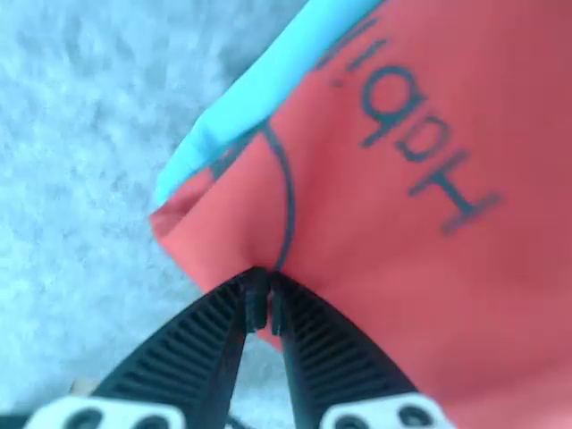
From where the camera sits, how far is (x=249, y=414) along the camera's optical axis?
0.858 feet

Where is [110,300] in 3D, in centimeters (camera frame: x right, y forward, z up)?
(-9.6, 20.9, -4.4)

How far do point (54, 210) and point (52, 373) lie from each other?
5.60 inches

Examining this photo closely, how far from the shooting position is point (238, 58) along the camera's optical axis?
131 mm

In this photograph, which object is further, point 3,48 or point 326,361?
point 3,48

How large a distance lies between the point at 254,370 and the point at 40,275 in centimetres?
12.3

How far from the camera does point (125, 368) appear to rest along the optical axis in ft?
0.284

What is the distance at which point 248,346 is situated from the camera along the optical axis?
0.218 m

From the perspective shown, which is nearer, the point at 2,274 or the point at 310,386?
the point at 310,386

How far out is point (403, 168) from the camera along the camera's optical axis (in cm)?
12.9

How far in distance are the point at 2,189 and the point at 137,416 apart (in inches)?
5.90

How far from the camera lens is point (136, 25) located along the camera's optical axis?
0.424ft

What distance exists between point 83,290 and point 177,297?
0.050 m

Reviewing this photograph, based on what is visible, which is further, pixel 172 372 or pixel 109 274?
pixel 109 274

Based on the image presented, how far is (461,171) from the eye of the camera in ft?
0.417

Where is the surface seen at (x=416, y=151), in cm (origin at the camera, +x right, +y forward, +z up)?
(3.8, 12.7, 2.0)

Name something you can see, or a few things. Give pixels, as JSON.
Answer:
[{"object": "red shirt", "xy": [412, 222]}, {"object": "light teal shirt", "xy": [259, 85]}]

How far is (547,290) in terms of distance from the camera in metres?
0.134
